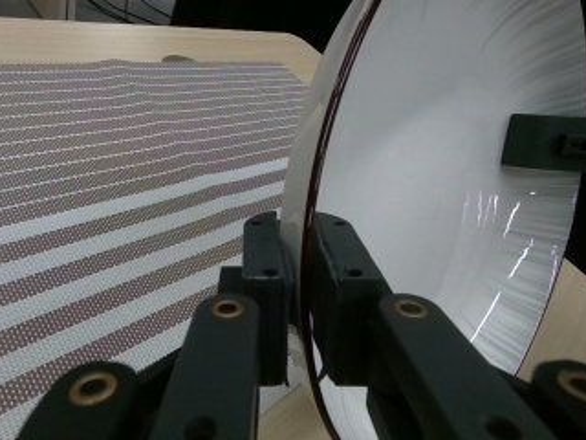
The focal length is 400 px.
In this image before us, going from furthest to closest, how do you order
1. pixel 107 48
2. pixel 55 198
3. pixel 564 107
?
pixel 107 48 → pixel 55 198 → pixel 564 107

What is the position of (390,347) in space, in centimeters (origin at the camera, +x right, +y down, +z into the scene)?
(1.6, 2.0, 6.5)

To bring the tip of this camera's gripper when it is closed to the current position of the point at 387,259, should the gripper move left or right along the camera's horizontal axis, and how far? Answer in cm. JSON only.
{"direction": "right", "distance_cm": 3.9}

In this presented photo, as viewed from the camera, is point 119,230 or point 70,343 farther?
point 119,230

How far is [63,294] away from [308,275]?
0.15 meters

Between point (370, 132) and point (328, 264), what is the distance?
0.231 ft

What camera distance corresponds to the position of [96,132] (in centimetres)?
27.2

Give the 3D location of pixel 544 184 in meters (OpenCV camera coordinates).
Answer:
(0.129, -0.018, 0.213)

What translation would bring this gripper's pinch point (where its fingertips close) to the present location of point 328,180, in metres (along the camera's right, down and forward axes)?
(0.010, -0.020, 0.013)

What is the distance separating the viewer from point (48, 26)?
0.34m

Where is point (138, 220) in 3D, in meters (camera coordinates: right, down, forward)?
(-0.095, 0.001, 0.237)

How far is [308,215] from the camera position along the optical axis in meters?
0.09

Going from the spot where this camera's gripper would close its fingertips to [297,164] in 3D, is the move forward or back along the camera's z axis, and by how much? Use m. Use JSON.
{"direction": "back", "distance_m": 0.021}

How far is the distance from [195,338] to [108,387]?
0.01 meters

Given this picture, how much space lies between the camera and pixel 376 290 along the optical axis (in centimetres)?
7.7

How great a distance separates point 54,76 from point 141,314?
8.53 inches

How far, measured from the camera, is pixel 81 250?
0.21 m

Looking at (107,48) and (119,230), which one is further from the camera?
(107,48)

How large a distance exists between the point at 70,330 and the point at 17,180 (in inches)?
4.01

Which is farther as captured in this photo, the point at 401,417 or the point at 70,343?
the point at 70,343

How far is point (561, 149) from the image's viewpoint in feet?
0.60

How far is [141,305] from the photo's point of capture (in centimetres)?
20.2

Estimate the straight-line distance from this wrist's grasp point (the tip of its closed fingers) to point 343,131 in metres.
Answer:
0.04

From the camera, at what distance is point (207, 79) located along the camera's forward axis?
0.39 m

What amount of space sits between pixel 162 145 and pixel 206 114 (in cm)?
6.8

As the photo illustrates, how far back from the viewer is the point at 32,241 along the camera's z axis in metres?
0.20

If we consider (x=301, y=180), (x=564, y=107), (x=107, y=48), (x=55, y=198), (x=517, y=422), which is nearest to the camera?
(x=517, y=422)
